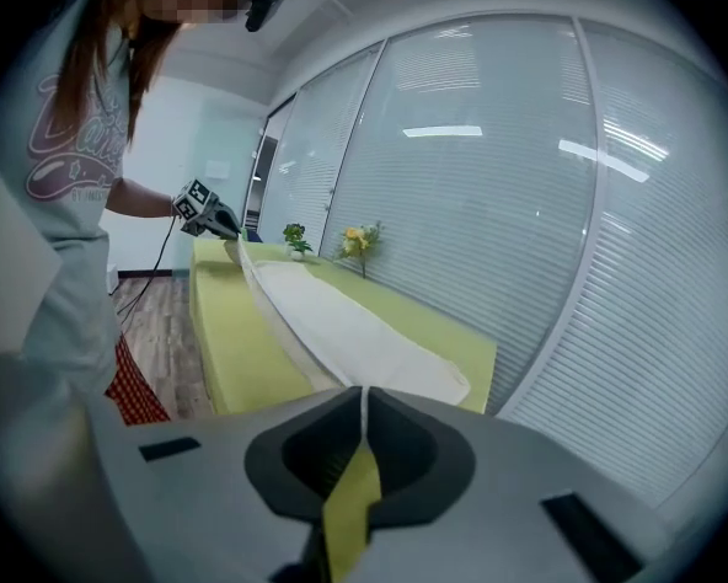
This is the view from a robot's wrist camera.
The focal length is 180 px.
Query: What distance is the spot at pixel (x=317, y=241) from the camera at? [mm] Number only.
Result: 1043
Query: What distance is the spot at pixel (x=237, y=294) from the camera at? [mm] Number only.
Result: 359
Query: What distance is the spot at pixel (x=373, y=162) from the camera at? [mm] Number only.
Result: 786
